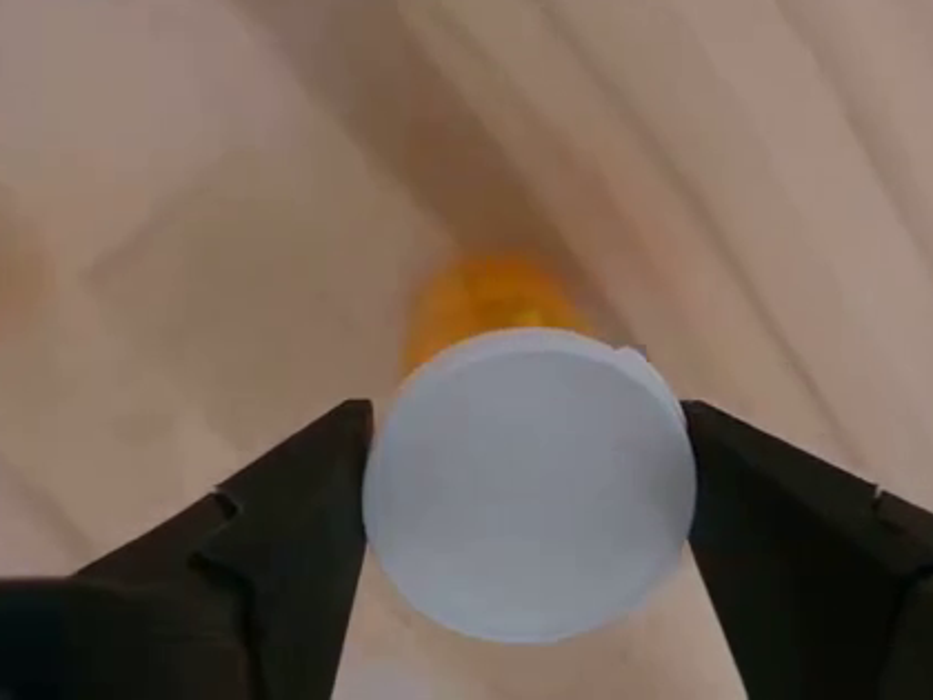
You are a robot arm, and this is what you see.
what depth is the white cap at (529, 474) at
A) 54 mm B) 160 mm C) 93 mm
C

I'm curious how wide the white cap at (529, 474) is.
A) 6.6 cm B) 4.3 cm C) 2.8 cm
B

